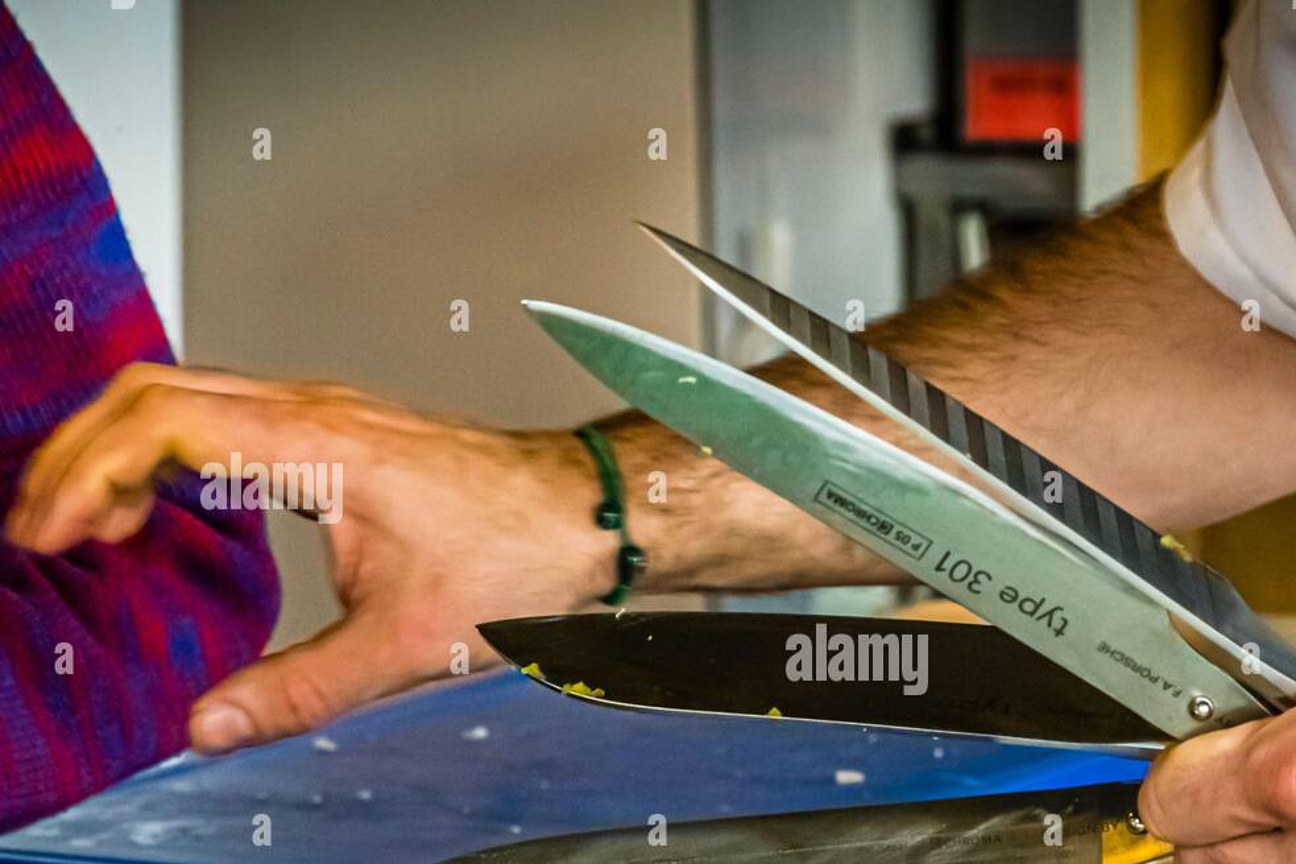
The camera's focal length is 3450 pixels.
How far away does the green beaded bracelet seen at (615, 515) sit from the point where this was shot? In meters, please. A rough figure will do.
Approximately 1.13 meters.
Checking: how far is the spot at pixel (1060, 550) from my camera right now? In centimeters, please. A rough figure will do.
Approximately 88 centimeters.
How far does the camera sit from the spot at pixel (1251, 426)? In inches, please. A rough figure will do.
Approximately 51 inches.
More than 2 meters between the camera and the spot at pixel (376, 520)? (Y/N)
N.
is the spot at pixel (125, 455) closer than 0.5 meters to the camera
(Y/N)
N.
